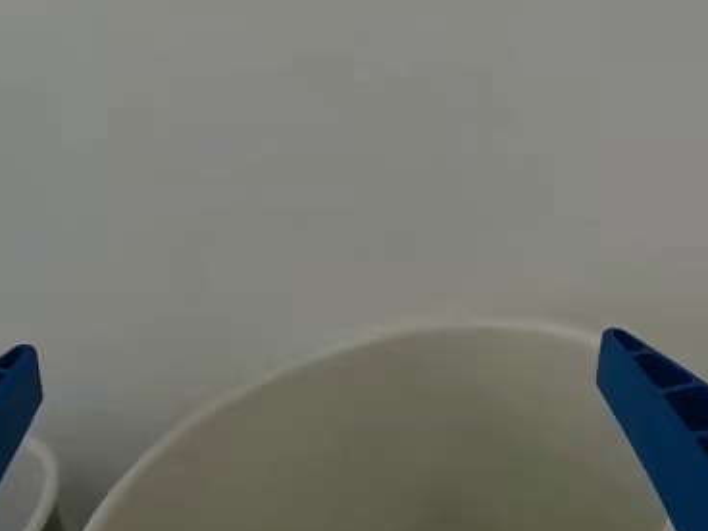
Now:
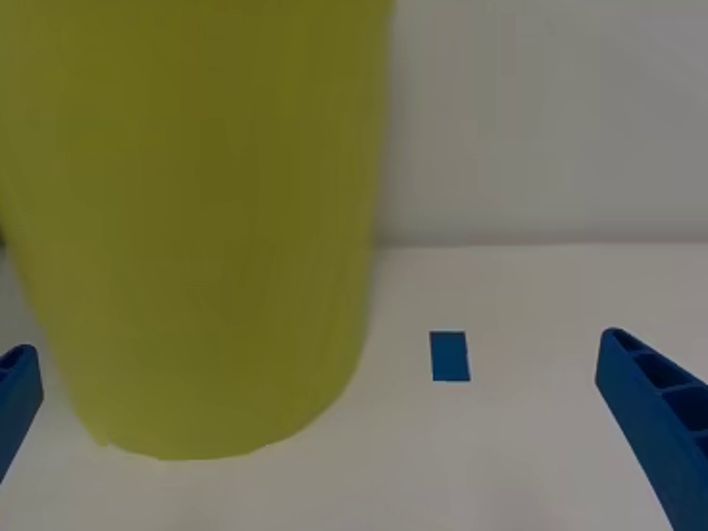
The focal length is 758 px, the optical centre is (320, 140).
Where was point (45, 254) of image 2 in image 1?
out of view
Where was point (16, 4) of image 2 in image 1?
out of view
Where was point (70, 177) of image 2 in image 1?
out of view
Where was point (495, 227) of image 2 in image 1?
out of view
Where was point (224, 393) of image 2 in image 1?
out of view
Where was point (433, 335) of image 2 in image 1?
out of view
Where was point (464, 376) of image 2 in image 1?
out of view
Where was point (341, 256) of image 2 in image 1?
out of view
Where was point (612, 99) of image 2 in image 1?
out of view
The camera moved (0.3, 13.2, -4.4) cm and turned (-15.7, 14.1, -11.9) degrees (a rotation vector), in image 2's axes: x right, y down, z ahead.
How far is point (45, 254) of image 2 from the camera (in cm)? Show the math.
Same point in image 1: out of view, so can't triangulate
Estimated depth ~ 29.5 cm
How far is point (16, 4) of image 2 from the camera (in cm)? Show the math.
Same point in image 1: out of view, so can't triangulate
Estimated depth ~ 23.1 cm
